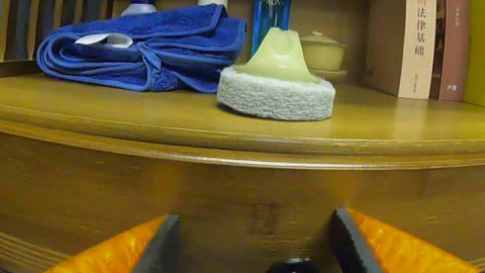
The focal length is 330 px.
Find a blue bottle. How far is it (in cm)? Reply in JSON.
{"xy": [270, 16], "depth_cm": 46.2}
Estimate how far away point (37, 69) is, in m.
0.320
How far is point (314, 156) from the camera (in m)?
0.160
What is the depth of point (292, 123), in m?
0.196
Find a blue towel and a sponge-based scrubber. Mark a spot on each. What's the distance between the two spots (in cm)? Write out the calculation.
Blue towel: pixel (189, 38), depth ~ 28.4 cm
Sponge-based scrubber: pixel (270, 87), depth ~ 19.8 cm
Gap in the image plane ~ 8.2 cm
Depth gap = 28.4 - 19.8 = 8.6 cm
Distance = sqrt(gap in the image plane**2 + depth gap**2) = sqrt(8.2**2 + 8.6**2) = 11.9 cm
